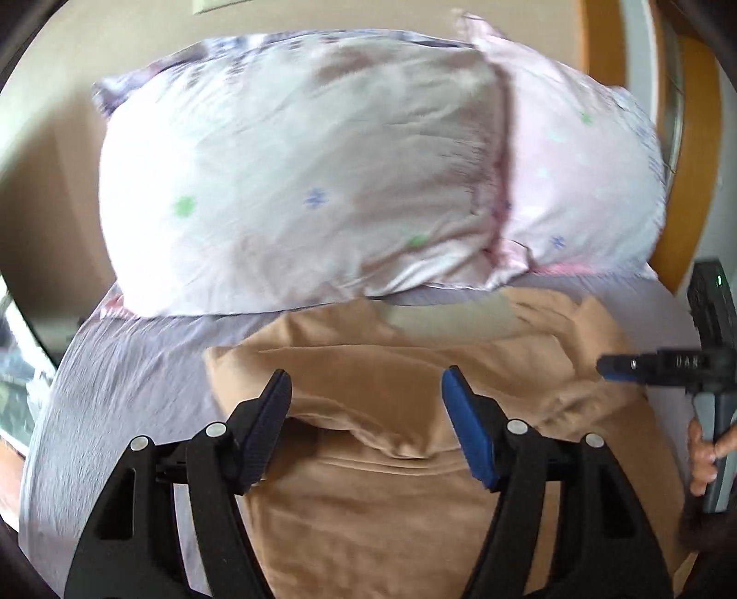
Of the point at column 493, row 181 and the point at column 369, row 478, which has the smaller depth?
The point at column 369, row 478.
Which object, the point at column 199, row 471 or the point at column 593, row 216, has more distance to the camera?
The point at column 593, row 216.
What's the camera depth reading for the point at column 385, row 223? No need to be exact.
28 centimetres.
